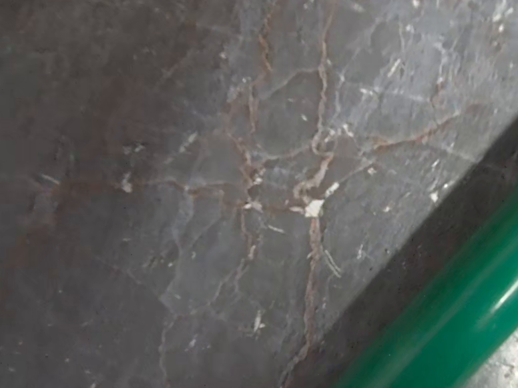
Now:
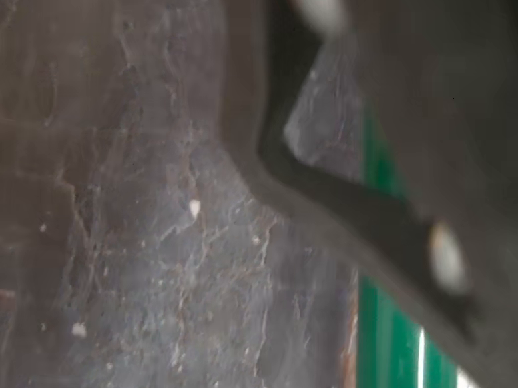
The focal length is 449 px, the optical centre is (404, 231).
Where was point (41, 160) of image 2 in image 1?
out of view
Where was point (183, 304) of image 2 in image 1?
out of view
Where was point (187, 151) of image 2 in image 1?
out of view
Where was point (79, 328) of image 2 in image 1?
out of view
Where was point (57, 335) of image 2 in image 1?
out of view
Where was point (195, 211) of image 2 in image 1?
out of view
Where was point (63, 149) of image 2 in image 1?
out of view
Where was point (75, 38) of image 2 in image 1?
out of view
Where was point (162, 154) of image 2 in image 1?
out of view
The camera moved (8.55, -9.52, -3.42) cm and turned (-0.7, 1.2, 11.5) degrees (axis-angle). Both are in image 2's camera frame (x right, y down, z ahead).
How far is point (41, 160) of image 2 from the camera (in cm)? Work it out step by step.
Match in image 1: out of view, so can't triangulate
Depth: about 13.7 cm
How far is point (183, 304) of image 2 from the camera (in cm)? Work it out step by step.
Match in image 1: out of view, so can't triangulate
Depth: about 14.4 cm
